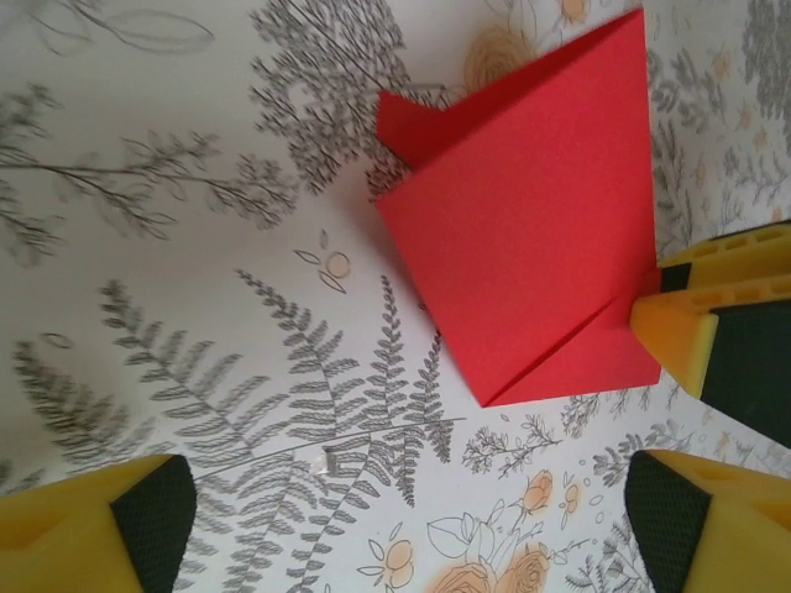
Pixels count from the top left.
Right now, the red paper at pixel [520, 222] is 8.7 cm from the gripper tips.
